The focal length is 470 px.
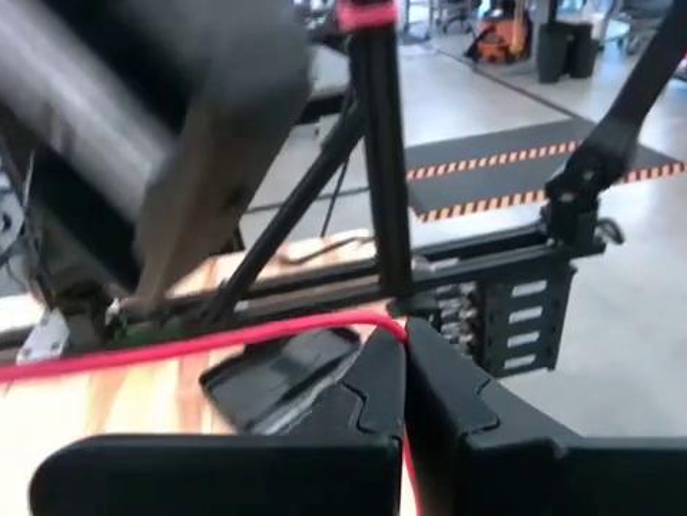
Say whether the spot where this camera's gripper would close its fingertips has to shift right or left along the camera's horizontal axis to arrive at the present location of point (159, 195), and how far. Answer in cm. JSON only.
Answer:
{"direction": "left", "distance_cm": 3.9}

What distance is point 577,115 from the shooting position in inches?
125.66

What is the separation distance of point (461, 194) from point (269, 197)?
110.9 cm

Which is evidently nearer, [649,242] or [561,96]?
[649,242]

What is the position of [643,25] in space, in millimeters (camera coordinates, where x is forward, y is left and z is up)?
(4065, -2716, 2107)

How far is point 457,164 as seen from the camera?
2704mm

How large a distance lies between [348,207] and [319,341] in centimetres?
201.2

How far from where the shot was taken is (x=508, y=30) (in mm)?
4508

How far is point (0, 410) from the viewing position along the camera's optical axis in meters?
0.505

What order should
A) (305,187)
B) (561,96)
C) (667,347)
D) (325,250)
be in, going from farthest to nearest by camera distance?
(561,96) > (667,347) > (325,250) > (305,187)

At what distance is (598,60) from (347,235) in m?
4.717

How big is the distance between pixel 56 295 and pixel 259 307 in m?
0.219

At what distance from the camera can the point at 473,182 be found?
2.449 metres

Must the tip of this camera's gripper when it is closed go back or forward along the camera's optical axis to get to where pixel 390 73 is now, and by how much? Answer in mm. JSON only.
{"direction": "forward", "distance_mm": 332}

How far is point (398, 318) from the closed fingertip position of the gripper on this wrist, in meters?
0.444

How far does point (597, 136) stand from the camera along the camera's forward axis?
0.515 metres

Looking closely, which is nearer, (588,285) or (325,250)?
(325,250)

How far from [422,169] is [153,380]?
2.363 meters

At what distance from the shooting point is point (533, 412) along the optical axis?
62mm

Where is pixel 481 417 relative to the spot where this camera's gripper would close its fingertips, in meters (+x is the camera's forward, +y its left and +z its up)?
(-0.048, -0.004, -0.001)

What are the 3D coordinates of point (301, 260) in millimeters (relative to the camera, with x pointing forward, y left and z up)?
(676, 60, -3)

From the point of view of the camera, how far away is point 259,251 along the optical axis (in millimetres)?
520

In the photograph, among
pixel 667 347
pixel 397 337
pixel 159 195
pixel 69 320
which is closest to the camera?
pixel 159 195

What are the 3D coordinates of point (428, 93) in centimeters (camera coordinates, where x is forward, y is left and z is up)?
(414.1, -76.8, 147.2)

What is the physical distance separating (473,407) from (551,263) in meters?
0.572

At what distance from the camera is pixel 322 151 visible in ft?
1.586

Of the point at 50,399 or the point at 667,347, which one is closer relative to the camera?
the point at 50,399
